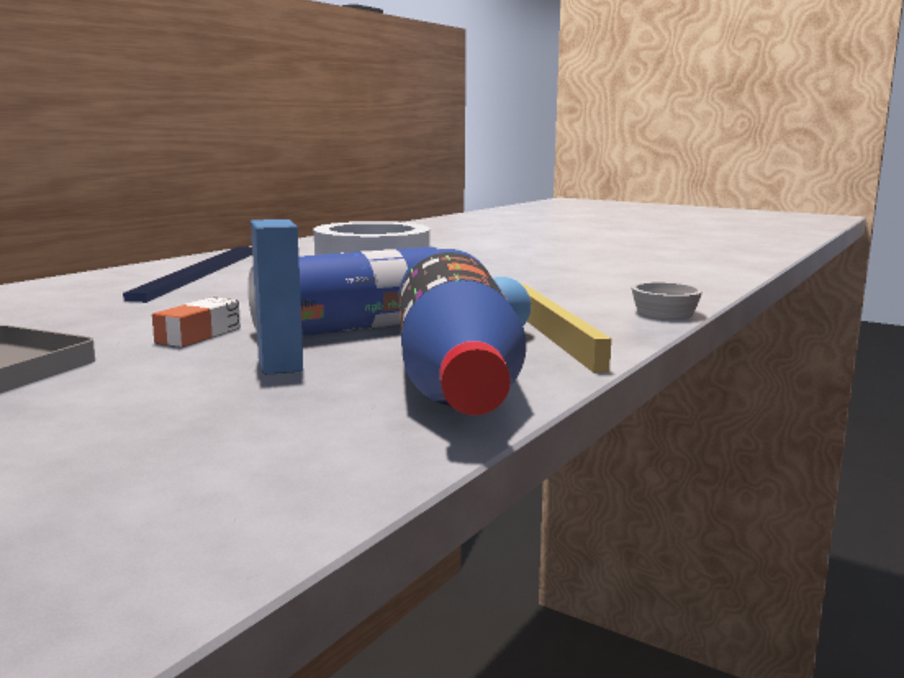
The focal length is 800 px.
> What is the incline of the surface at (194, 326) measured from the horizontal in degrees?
~90°.
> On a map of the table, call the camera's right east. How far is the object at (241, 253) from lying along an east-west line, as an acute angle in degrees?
~84°.
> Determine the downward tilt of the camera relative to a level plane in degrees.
~15°.
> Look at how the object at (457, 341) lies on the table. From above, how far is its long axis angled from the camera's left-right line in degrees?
~86°.
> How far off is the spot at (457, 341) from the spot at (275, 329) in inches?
~5.3 inches.
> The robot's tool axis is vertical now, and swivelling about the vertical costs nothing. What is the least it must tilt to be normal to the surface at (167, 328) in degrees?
~90°.
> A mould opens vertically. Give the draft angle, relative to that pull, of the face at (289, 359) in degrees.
~0°.
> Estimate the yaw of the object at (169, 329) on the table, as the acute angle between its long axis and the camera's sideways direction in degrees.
~64°.
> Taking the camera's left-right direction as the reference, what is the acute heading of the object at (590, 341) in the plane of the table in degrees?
~77°.
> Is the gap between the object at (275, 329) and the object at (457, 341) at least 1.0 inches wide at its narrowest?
Yes.
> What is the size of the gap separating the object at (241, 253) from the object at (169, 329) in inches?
~4.0 inches.
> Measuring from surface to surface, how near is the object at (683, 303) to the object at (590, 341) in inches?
~3.0 inches.
